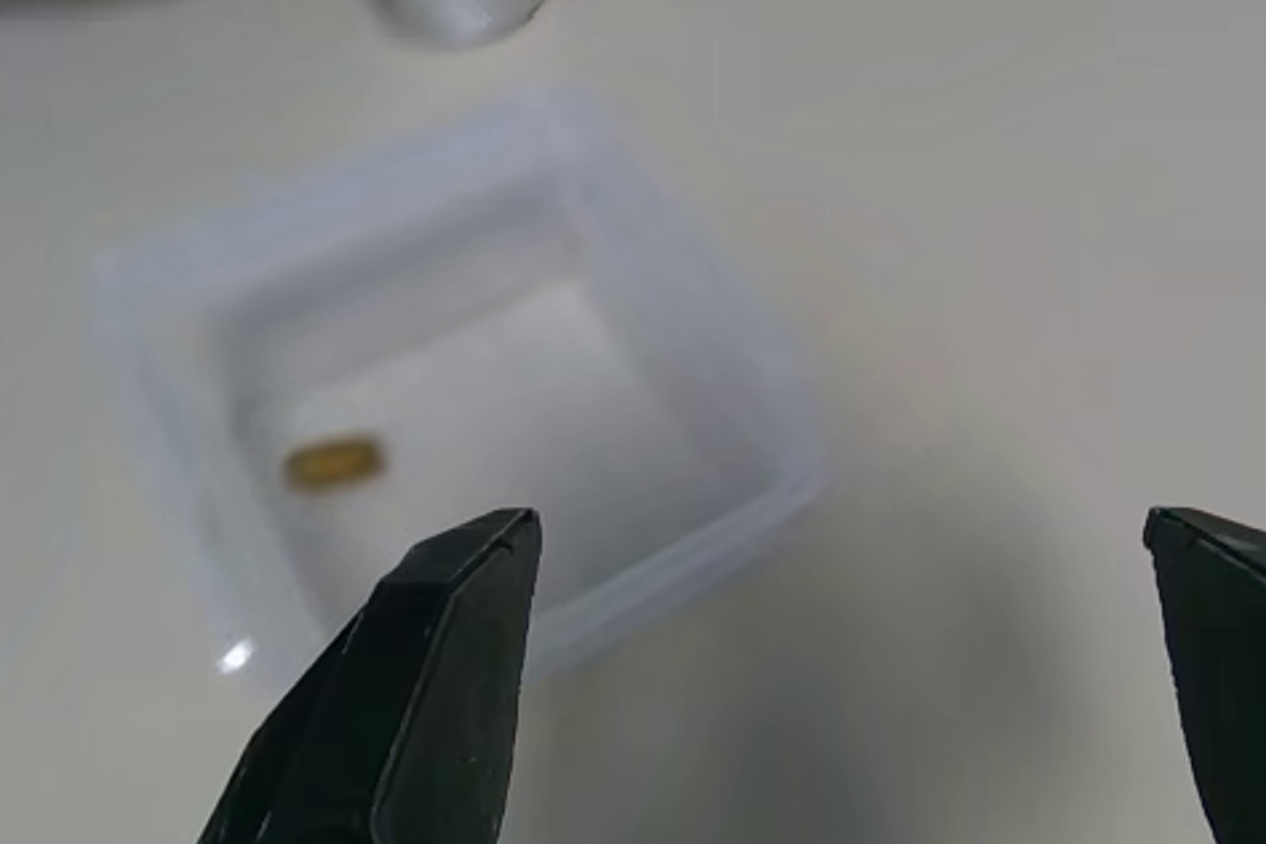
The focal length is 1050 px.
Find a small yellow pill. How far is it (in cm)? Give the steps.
Location: (335, 460)
Edges: (285, 474), (384, 452)
Size in the image = √((384 - 285)² + (474 - 452)²) = 101 px
True size ≈ 2.2 cm
Distance from the camera = focal length · true size / size in the image = 1050 · 2.2 / 101 = 22.9 cm
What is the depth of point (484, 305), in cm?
25.4
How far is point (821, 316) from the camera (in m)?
0.248
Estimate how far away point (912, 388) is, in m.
0.237
